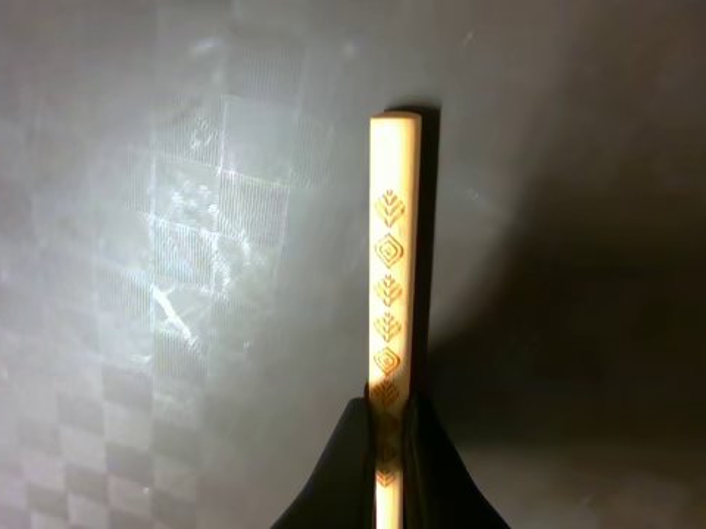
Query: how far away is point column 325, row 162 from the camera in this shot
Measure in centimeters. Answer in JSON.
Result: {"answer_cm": 7.9}
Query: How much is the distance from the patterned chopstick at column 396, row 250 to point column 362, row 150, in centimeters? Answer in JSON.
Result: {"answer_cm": 1.7}
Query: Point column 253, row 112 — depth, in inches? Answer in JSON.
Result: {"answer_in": 3.1}
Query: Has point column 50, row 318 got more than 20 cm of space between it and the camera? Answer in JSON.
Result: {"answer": false}
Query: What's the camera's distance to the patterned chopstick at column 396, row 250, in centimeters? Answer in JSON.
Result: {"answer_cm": 7.7}
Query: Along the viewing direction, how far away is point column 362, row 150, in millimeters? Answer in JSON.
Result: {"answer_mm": 77}
